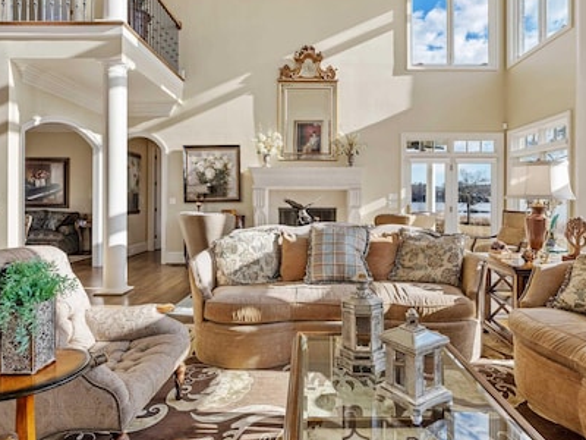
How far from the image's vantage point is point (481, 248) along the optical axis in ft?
17.9

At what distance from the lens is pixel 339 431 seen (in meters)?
1.52

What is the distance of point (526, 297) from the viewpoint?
2.92 metres

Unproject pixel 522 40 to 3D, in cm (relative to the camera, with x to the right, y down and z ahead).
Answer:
(382, -299, 698)

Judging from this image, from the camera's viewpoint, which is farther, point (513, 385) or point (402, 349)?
point (513, 385)

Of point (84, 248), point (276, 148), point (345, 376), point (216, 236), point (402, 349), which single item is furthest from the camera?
point (84, 248)

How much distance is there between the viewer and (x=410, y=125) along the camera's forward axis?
25.1 ft

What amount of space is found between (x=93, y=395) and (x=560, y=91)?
20.4 feet

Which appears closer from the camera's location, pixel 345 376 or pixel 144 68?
pixel 345 376

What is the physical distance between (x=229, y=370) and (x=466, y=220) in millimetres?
5795

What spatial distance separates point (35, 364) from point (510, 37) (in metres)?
8.16

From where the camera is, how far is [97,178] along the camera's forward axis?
24.3 ft

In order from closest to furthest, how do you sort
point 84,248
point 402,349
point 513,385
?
1. point 402,349
2. point 513,385
3. point 84,248

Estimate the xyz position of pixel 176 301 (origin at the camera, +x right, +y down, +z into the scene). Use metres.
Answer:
(-1.31, 0.91, 5.15)

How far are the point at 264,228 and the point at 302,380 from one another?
212 centimetres

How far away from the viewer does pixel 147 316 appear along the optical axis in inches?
104

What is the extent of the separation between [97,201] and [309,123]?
3805 millimetres

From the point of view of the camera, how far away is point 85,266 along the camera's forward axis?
765cm

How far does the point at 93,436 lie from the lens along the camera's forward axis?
95.2 inches

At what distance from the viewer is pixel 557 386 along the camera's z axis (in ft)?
7.57

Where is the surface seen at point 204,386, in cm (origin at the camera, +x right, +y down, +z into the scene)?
(-57, 108, 297)

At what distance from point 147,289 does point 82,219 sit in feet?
13.5

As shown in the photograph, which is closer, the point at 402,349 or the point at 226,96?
the point at 402,349
